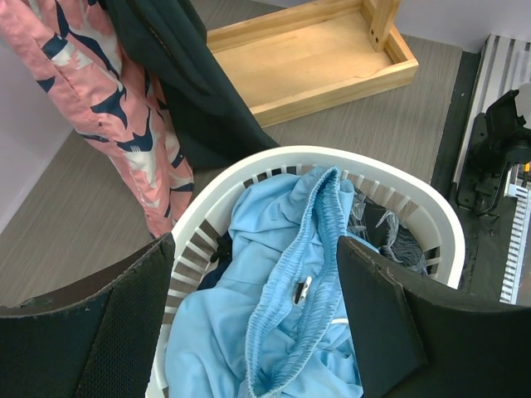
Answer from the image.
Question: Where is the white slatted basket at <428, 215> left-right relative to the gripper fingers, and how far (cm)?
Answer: right 21.4 centimeters

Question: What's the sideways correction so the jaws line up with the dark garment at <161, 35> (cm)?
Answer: left 9.8 centimeters

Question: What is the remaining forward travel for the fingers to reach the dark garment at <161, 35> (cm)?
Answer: 24.9 centimeters

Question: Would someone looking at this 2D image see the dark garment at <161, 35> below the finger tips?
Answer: no

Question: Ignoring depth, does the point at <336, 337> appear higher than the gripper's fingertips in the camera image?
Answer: no

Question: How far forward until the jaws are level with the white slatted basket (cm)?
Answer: 16.8 centimeters

